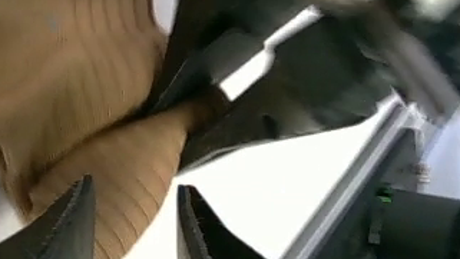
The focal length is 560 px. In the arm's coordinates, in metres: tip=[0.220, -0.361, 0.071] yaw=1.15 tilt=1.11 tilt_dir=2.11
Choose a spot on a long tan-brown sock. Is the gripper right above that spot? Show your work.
Long tan-brown sock: pixel (46, 49)
Where the gripper would land: (27, 176)
Gap right in the picture ≈ 0.008 m
Gap up in the picture ≈ 0.041 m
Picture right, in the arm's axes = (cos(yaw), sin(yaw)) = (cos(1.15), sin(1.15)) = (0.408, 0.913)
Picture up, in the arm's axes = (-sin(yaw), cos(yaw)) = (-0.913, 0.408)
Move = gap right · picture right + gap up · picture up = 0.008 · (0.408, 0.913) + 0.041 · (-0.913, 0.408) = (-0.034, 0.024) m
Goal = tip + move = (0.220, -0.361) + (-0.034, 0.024) = (0.186, -0.337) m
Length of the move = √((-0.034)² + 0.024²) = 0.042 m
Lined up (within 0.02 m)? 0.042 ≥ 0.02, so no
